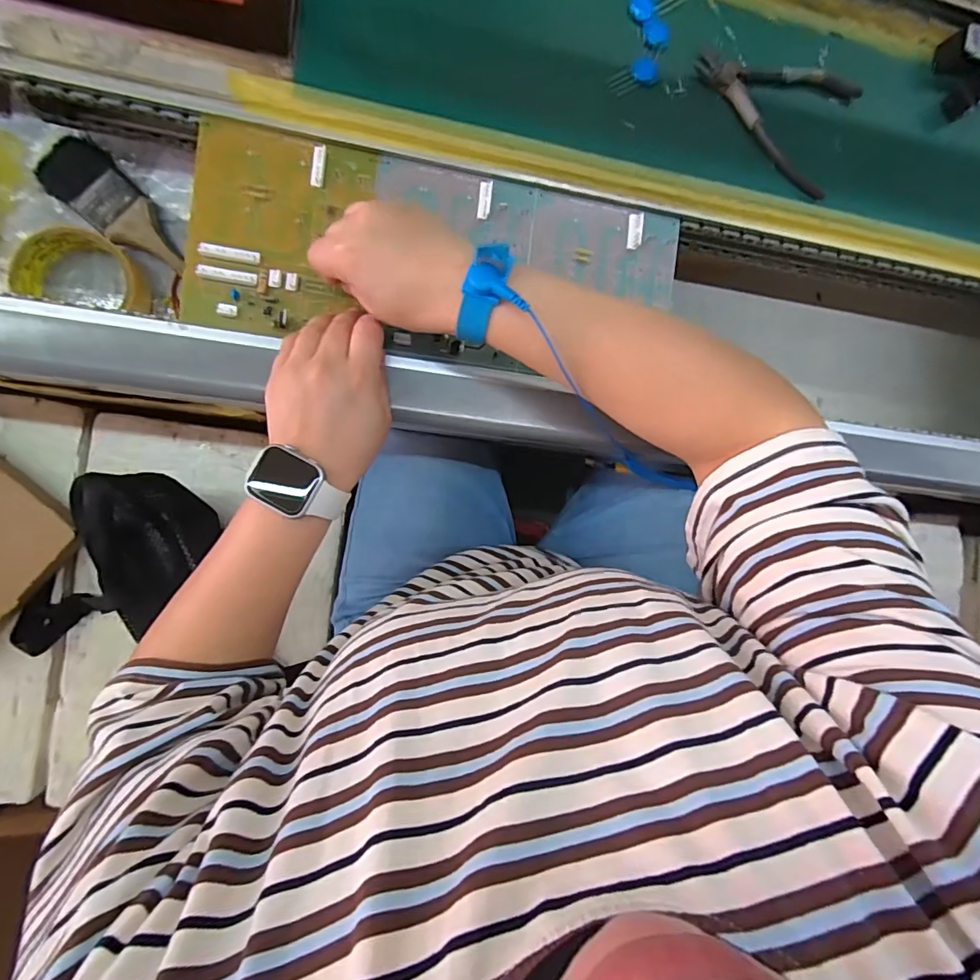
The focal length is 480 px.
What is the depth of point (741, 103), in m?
0.395
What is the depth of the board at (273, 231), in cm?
35.2
